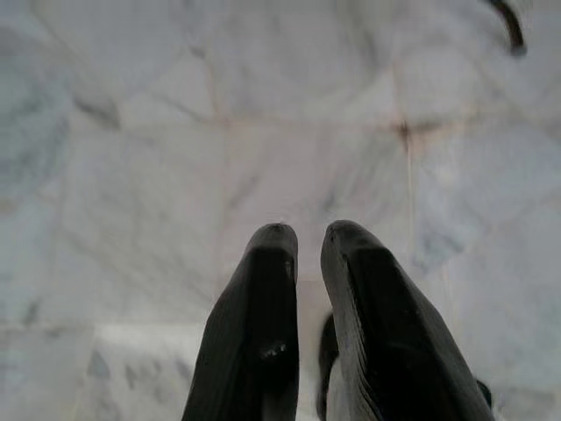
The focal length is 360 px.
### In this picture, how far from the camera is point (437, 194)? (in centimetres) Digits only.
70.0

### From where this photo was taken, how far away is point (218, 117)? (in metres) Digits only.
0.785

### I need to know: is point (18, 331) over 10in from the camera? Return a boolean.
true

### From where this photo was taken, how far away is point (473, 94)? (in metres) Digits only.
0.779

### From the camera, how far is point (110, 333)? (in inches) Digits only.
26.2

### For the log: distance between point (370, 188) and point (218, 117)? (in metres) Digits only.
0.362

